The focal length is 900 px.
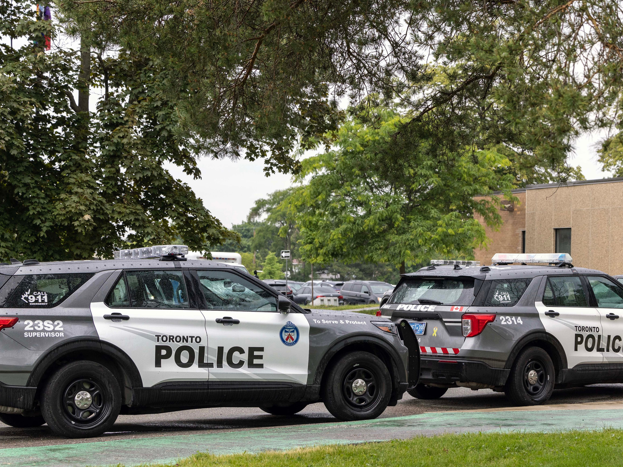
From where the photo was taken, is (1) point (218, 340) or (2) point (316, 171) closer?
(1) point (218, 340)

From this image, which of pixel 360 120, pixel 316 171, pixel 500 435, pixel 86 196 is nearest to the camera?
pixel 500 435

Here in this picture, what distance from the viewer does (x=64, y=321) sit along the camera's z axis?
8.38 m

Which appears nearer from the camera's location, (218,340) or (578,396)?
(218,340)

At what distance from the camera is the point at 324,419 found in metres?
10.0

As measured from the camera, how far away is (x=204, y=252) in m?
21.6

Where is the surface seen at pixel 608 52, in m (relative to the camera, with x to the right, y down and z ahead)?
(2.72, -1.65, 8.18)

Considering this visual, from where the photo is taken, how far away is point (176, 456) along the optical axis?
7.15m

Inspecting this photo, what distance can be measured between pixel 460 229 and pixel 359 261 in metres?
8.55

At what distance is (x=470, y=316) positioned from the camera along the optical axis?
10.6 meters

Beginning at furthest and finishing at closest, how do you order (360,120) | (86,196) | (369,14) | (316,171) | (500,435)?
(316,171) → (86,196) → (360,120) → (369,14) → (500,435)

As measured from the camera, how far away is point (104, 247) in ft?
66.7

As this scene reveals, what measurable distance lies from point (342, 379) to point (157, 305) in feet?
7.10

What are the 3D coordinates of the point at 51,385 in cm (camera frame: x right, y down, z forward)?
(-236, 138, 823)

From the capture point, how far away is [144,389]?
8605mm

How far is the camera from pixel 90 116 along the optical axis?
67.5ft

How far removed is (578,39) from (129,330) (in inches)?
197

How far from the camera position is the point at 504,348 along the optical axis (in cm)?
1066

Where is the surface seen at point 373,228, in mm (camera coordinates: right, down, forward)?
(2238, -186, 32482)

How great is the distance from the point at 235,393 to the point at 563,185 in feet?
13.5

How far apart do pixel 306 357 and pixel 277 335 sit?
1.27ft

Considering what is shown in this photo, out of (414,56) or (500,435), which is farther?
(414,56)

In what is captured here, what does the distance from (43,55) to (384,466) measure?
15.6 meters
